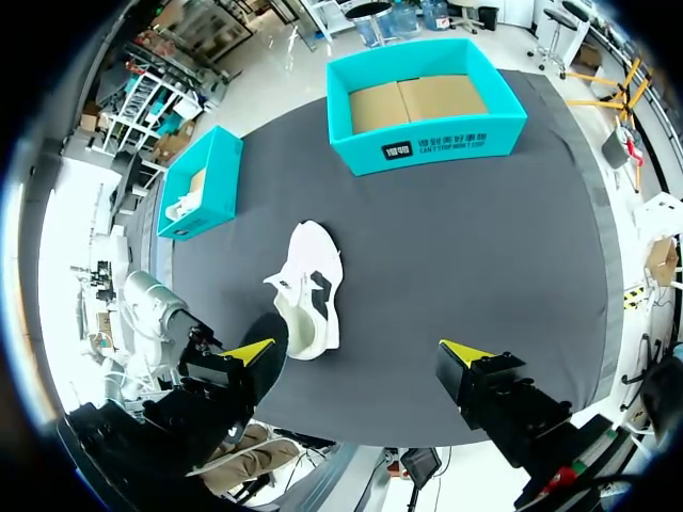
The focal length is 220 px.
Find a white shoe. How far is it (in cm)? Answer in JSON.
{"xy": [306, 283], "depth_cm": 41.3}
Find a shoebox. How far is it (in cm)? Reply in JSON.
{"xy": [418, 101], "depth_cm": 44.9}
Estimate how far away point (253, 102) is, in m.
1.836
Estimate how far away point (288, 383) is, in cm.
50.8
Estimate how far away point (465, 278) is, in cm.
40.1
